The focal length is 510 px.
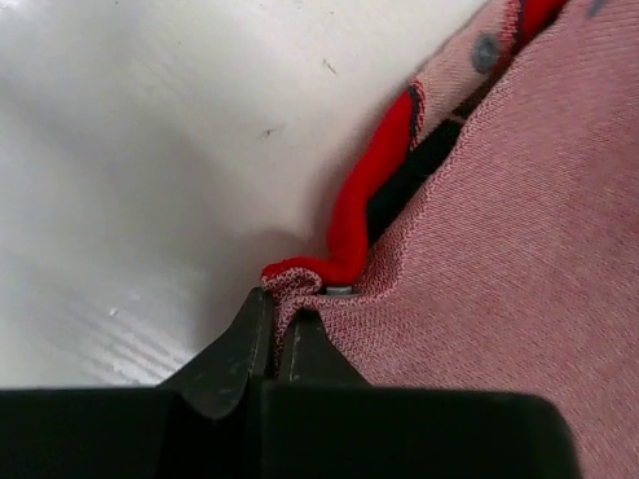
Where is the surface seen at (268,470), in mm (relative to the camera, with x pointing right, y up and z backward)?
(-3, -14, -31)

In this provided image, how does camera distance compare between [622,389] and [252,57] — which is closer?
[252,57]

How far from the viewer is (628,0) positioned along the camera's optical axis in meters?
0.168

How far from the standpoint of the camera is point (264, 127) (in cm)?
14.4

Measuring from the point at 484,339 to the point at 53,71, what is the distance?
0.149 metres

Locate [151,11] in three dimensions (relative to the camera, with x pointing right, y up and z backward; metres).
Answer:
(-0.040, 0.055, -0.121)

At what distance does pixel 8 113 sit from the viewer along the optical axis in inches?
4.57

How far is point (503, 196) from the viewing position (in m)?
0.167

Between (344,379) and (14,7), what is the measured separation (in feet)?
0.347

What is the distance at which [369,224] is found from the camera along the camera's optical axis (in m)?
0.158

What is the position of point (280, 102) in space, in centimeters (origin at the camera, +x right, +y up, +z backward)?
(-1.1, 3.8, -14.3)

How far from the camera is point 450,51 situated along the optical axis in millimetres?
156

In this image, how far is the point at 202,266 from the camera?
0.494 feet

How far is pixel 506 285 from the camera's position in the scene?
17.3cm

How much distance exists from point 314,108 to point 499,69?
0.204 ft

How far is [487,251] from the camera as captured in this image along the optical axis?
6.63 inches

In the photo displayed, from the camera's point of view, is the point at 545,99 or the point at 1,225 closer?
the point at 1,225

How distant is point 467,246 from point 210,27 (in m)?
0.101

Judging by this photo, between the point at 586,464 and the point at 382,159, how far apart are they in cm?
13.2
